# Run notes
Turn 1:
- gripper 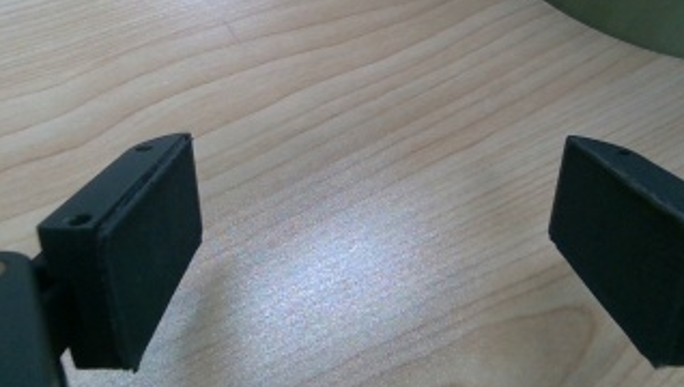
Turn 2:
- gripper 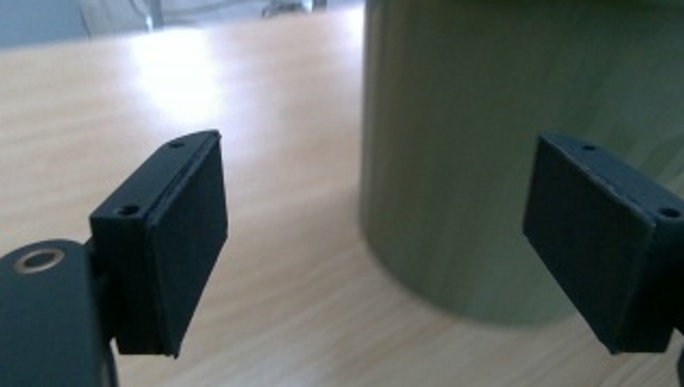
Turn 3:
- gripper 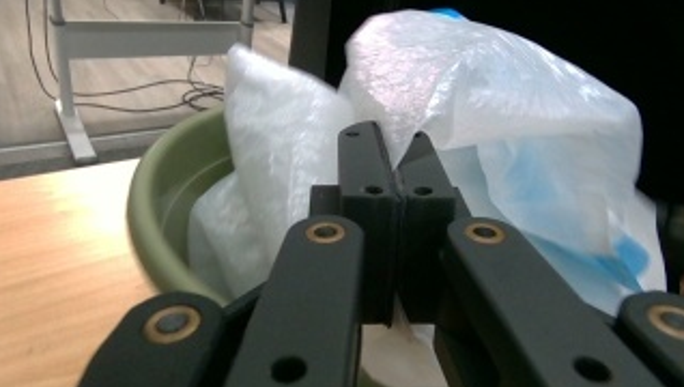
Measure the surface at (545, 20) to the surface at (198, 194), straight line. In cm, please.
about 132.0 centimetres
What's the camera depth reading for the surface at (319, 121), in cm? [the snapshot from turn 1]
about 14.6 centimetres
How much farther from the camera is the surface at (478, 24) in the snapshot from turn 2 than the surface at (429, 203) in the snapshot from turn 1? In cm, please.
2.3 centimetres
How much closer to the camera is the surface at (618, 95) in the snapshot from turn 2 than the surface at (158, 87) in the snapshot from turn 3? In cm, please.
207.5 centimetres
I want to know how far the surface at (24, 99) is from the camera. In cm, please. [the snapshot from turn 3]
about 188.4 centimetres
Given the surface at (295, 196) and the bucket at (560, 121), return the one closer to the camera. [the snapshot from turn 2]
the bucket at (560, 121)
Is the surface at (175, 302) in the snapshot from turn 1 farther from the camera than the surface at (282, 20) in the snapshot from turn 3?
no
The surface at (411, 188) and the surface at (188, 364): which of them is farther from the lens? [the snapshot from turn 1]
the surface at (411, 188)
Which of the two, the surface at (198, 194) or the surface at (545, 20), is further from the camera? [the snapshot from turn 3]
the surface at (545, 20)
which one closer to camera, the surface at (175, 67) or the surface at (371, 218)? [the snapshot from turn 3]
the surface at (371, 218)
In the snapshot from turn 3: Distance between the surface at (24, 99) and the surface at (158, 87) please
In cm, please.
about 54.7 centimetres
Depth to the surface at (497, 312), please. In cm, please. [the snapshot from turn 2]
about 25.2 centimetres
